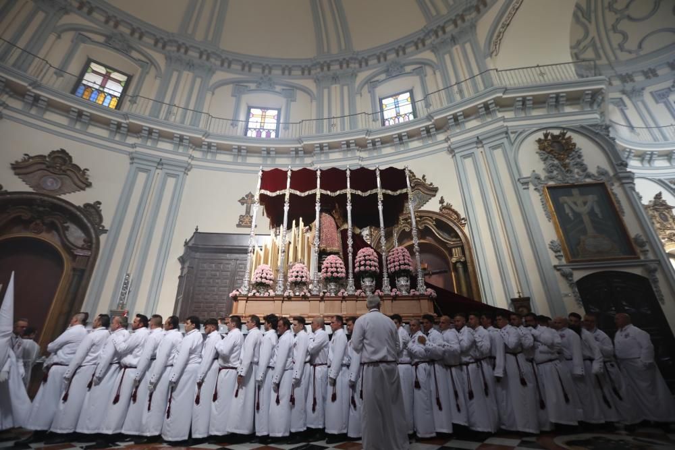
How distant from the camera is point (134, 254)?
8609 mm

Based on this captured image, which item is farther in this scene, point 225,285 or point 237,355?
point 225,285

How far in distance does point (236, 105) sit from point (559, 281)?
38.3ft

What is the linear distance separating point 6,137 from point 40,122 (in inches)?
34.0

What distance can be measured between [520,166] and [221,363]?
8430 millimetres

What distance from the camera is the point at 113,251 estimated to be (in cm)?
839

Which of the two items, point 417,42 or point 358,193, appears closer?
point 358,193

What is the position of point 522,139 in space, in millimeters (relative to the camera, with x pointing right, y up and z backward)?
(5089, 2363, -8758)

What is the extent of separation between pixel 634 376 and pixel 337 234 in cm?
564

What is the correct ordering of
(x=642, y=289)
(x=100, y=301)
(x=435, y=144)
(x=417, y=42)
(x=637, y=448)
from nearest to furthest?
(x=637, y=448) → (x=642, y=289) → (x=100, y=301) → (x=435, y=144) → (x=417, y=42)

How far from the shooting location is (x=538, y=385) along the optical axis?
14.2 feet

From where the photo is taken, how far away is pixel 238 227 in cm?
968

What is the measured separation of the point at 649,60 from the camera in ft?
38.1

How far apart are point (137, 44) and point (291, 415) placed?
1321cm

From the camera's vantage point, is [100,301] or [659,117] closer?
[100,301]

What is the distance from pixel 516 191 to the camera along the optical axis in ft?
26.8

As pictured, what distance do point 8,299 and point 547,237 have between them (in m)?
9.59

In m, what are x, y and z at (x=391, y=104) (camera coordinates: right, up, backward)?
(2.02, 4.49, -11.80)

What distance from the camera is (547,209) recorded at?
7855 millimetres

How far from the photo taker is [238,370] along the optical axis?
4.11 metres

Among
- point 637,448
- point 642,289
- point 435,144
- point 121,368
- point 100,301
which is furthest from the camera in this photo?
point 435,144

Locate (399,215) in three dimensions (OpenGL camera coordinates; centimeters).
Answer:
(170, 26, -877)

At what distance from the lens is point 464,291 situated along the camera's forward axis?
8062mm
